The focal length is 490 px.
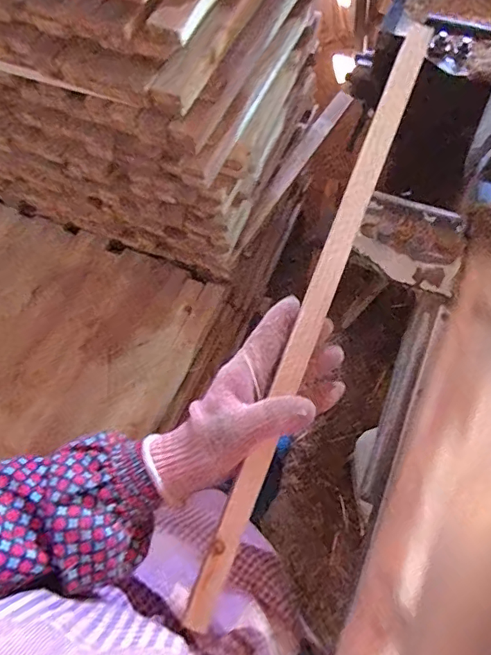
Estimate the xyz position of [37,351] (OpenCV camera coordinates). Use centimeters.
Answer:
(-42.9, 4.4, 107.5)

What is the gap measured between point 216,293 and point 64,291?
13.50 inches

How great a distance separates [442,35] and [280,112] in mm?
316

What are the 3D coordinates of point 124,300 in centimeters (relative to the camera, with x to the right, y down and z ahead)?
(-25.7, -6.2, 108.2)

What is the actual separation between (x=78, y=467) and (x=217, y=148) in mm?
511

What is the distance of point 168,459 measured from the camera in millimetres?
380

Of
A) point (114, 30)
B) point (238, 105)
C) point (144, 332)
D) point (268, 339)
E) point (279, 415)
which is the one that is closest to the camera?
point (279, 415)

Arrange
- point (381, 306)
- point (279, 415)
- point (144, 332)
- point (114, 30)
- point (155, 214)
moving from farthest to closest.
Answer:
point (381, 306)
point (144, 332)
point (155, 214)
point (114, 30)
point (279, 415)

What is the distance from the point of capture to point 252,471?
0.375 m

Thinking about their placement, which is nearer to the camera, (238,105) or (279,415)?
(279,415)

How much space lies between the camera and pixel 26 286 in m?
1.141

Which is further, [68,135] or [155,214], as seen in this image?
[155,214]

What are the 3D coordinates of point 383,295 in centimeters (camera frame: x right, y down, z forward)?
(40.5, -9.7, 138.4)

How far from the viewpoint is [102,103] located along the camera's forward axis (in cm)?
67.1

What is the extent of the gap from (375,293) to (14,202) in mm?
949

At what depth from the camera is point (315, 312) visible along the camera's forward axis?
0.374 metres

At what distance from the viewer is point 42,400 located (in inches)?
39.99

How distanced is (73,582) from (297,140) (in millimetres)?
998

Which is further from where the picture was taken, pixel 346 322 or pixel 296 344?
pixel 346 322

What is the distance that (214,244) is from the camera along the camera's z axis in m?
0.928

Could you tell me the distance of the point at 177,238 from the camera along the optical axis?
96.3 centimetres

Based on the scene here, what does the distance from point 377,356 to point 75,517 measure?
1.152m

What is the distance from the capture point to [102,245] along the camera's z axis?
3.722 feet
